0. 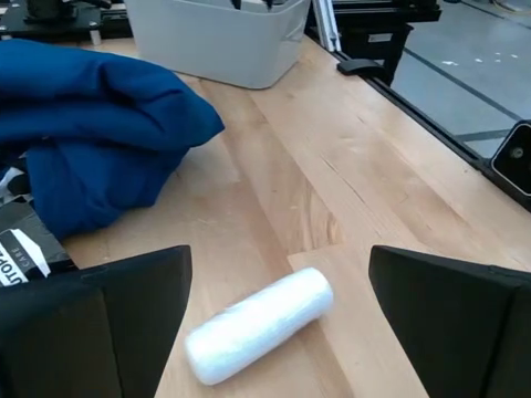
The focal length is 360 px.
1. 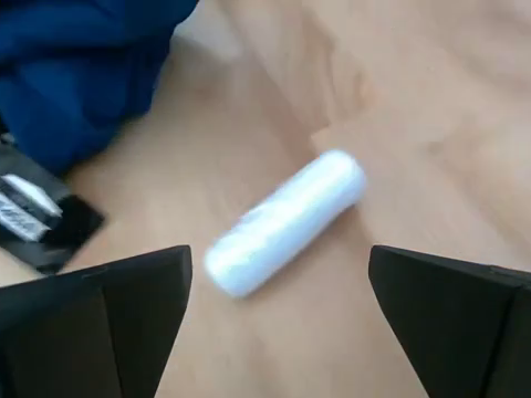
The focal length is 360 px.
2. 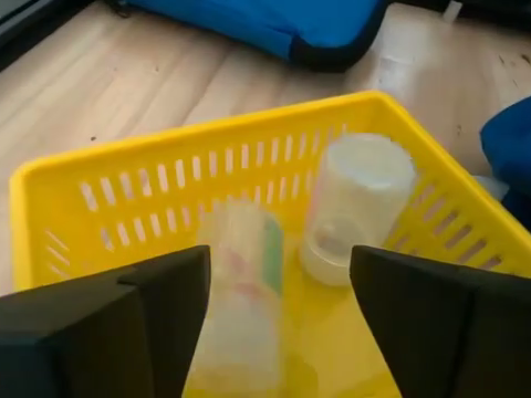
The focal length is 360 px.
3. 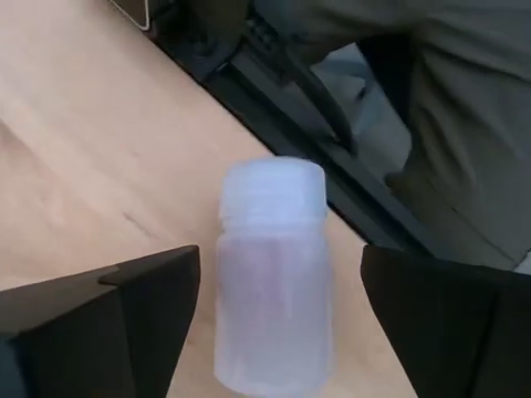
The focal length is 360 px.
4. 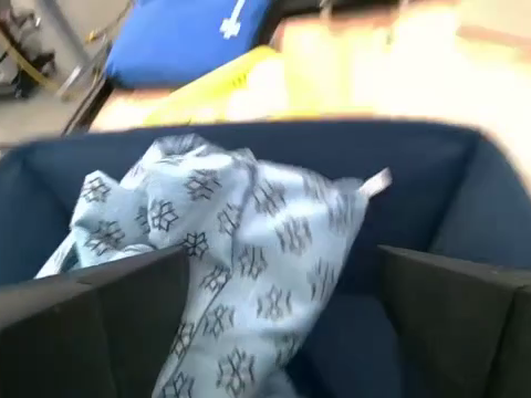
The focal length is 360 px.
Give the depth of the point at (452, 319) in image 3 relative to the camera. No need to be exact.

7 cm.

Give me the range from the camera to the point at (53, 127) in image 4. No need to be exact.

211 cm.

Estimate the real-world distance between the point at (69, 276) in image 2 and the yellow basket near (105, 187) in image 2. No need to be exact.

3 cm.

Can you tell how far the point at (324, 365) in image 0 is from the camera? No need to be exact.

17 cm.

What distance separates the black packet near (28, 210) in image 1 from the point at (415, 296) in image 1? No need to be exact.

18 cm.

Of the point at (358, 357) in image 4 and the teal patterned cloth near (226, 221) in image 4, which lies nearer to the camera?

The teal patterned cloth near (226, 221) in image 4.

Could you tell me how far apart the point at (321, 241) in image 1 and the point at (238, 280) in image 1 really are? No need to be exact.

4 cm.

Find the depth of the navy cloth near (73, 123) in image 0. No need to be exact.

20 cm.

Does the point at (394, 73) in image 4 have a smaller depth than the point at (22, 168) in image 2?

No.

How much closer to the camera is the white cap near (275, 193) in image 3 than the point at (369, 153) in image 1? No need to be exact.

9 cm.

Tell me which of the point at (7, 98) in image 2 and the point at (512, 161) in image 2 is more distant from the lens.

The point at (7, 98) in image 2.

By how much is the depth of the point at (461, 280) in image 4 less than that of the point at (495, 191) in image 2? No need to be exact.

12 cm.

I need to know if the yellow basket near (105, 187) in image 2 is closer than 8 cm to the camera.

No.

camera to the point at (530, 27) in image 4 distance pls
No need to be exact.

37 cm.

